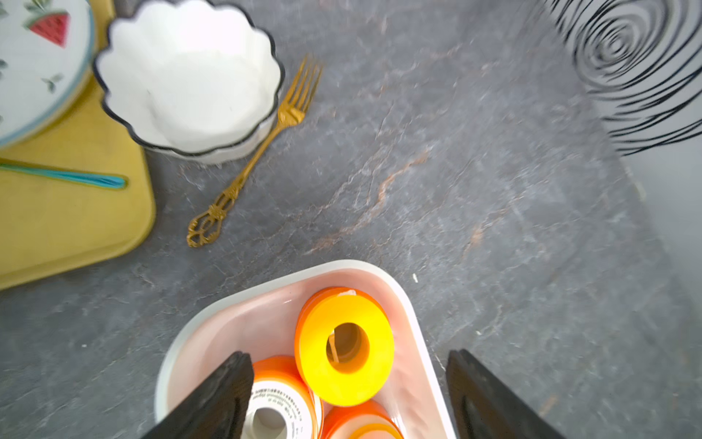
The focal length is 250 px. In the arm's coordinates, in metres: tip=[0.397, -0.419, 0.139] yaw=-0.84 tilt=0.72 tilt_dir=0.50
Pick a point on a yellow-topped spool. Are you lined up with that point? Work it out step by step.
Yellow-topped spool: pixel (315, 365)
Where the gripper would land if it went straight down: (329, 331)
Offset right in the image ~ -0.008 m
Offset up in the image ~ -0.017 m
Image right, in the arm's axes = (cos(yaw), sin(yaw)) = (cos(-0.84), sin(-0.84)) = (0.667, -0.745)
Image up, in the arm's axes = (-sin(yaw), cos(yaw)) = (0.745, 0.667)
Move = offset right * image right + offset up * image up = -0.008 * (0.667, -0.745) + (-0.017) * (0.745, 0.667) = (-0.018, -0.005) m
Target = tip + move = (0.397, -0.419) + (-0.018, -0.005) = (0.379, -0.424) m
Length of the move = sqrt((-0.018)**2 + (-0.005)**2) = 0.019 m
Lined up (within 0.02 m)? 0.019 < 0.02, so yes
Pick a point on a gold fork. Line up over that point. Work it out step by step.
Gold fork: pixel (258, 152)
Where the gripper would land if it went straight down: (329, 331)
Offset right in the image ~ -0.062 m
Offset up in the image ~ 0.143 m
Image right, in the arm's axes = (cos(yaw), sin(yaw)) = (cos(-0.84), sin(-0.84)) = (0.667, -0.745)
Image up, in the arm's axes = (-sin(yaw), cos(yaw)) = (0.745, 0.667)
Move = offset right * image right + offset up * image up = -0.062 * (0.667, -0.745) + 0.143 * (0.745, 0.667) = (0.065, 0.142) m
Target = tip + move = (0.397, -0.419) + (0.065, 0.142) = (0.462, -0.277) m
Length of the move = sqrt(0.065**2 + 0.142**2) = 0.156 m
Already lined up (within 0.02 m)? 0.156 >= 0.02, so no
